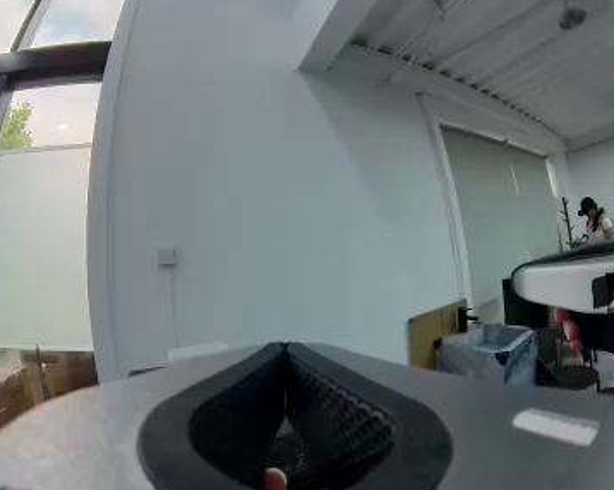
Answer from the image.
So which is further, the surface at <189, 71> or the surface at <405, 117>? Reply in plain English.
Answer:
Looks like the surface at <405, 117>.
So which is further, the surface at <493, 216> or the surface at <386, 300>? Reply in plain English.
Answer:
Looks like the surface at <493, 216>.
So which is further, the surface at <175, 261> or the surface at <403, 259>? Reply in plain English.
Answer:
Looks like the surface at <403, 259>.
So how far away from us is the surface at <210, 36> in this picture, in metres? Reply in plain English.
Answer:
It's 1.23 m away.
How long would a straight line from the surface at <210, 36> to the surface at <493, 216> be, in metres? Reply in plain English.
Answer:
I get 2.79 m.
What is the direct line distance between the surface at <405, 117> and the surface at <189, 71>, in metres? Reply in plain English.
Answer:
Best guess: 1.56 m.
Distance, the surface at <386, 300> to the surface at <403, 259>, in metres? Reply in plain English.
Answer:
0.29 m or so.
